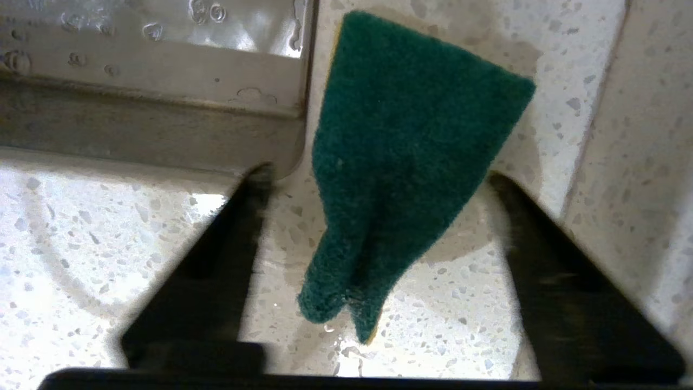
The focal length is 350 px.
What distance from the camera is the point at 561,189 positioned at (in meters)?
0.131

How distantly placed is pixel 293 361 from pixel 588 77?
0.160 m

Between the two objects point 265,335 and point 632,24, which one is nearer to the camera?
point 632,24

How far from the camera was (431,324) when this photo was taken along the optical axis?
148 mm

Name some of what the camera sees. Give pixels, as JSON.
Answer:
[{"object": "sponge", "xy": [401, 162]}]

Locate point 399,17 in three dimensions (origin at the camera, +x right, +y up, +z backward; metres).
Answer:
(0.017, 0.060, -0.115)

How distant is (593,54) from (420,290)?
0.350ft

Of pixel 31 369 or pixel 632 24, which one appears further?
pixel 31 369

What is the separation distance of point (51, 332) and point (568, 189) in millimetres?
213

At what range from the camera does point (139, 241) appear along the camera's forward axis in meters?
0.133

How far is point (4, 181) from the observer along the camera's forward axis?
125 millimetres

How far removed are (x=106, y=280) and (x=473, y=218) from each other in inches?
5.78

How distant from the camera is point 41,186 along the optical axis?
126mm

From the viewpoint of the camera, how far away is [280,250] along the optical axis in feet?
0.448

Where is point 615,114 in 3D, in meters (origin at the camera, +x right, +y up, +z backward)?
(0.088, 0.027, -0.113)

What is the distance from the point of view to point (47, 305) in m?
0.138

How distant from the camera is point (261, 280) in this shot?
0.139 meters

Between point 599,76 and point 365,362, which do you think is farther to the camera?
point 365,362
